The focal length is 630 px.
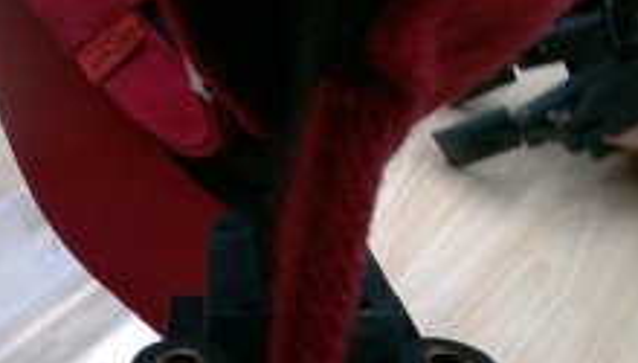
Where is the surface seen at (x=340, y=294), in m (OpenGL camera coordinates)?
(0.002, -0.012, -0.065)

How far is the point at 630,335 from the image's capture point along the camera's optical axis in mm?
292

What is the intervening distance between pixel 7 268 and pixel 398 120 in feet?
0.654

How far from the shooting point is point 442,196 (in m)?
0.340

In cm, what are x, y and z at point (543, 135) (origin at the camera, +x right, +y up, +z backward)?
(10.4, 2.1, -31.9)

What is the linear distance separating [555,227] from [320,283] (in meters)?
0.294

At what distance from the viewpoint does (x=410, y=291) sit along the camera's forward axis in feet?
0.950

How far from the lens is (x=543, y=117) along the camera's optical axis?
31.6 centimetres

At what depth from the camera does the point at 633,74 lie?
298mm

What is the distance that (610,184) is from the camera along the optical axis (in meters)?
0.367

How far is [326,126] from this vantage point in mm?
62

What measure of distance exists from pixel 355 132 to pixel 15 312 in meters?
0.218

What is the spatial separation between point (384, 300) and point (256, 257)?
2.1cm

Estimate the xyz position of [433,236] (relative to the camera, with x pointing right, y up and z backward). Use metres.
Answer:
(0.054, -0.028, -0.318)

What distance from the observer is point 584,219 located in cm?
34.3

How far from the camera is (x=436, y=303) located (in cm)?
28.7
